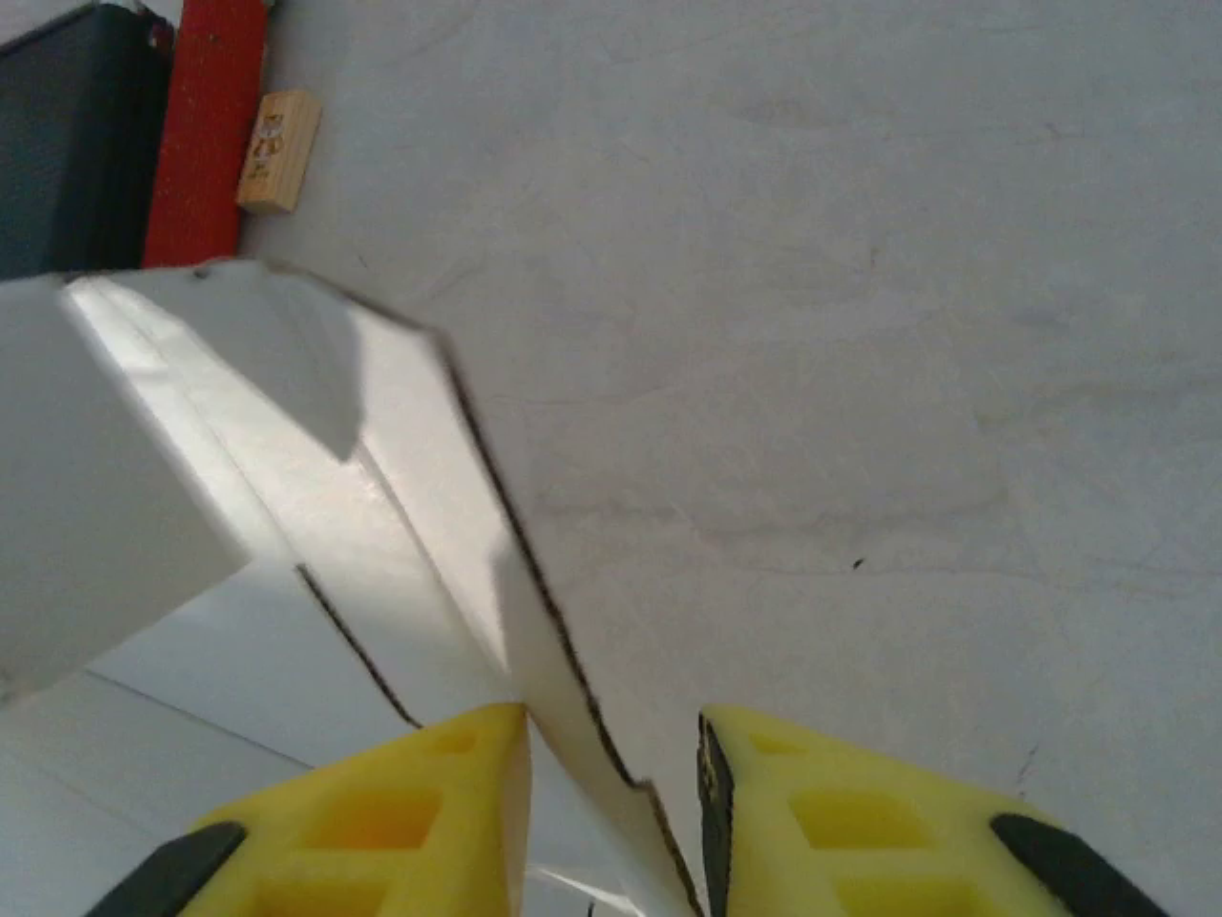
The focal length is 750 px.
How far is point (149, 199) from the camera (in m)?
0.373
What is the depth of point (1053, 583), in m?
0.203
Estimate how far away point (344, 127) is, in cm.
37.3
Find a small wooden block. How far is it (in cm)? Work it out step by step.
Pixel: (287, 125)
Opposite edges: (262, 213), (296, 90)
Apparent size = √((296 - 262)² + (213 - 90)²) = 128 px
Real size ≈ 6.4 cm
Depth = focal length × real size / apparent size = 750 × 6.4 / 128 = 37.5 cm
